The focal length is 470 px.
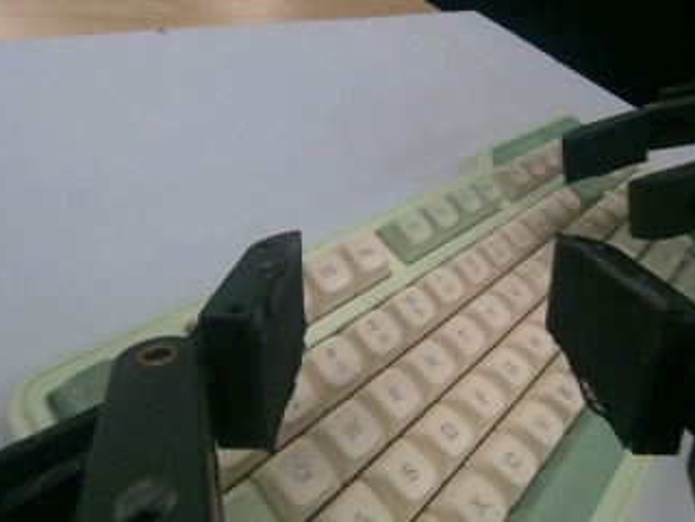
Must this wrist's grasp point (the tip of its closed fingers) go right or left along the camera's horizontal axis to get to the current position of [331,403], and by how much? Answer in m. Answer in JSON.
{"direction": "left", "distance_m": 0.022}

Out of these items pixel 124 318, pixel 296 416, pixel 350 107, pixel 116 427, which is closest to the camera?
pixel 116 427

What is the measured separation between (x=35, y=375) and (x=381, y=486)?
0.095 meters

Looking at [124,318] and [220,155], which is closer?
[124,318]

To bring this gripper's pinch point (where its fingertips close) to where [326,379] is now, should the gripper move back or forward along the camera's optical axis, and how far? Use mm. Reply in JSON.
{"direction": "forward", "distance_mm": 29}

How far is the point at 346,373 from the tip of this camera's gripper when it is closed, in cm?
4.9

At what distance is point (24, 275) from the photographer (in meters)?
0.181

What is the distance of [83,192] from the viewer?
216 mm

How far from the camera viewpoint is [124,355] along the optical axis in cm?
7.5

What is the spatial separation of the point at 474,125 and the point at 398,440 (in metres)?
0.280

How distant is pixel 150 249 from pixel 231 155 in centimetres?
7.9

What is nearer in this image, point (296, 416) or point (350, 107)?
point (296, 416)

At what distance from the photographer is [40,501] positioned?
0.062 metres

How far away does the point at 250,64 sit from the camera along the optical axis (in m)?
0.335

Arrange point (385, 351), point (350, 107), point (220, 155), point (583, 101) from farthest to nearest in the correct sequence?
point (583, 101) → point (350, 107) → point (220, 155) → point (385, 351)

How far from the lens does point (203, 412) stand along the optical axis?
0.062 meters

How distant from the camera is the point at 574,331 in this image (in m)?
0.086

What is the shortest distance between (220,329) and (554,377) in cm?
13.5

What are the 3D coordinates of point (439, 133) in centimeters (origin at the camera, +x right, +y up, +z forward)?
(6.6, 9.1, 33.3)

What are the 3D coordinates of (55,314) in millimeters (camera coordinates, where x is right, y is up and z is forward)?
(-103, -19, 173)

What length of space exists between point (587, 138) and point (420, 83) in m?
0.207

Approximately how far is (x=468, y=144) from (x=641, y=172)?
0.383 ft

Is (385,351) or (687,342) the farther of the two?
(385,351)

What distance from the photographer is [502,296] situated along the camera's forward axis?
7.31 inches

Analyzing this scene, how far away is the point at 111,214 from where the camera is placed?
0.210m

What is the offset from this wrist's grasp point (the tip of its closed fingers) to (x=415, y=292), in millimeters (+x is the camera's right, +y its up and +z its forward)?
(7, -9, 59)

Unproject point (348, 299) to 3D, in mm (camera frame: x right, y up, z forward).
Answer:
(1, -13, 167)
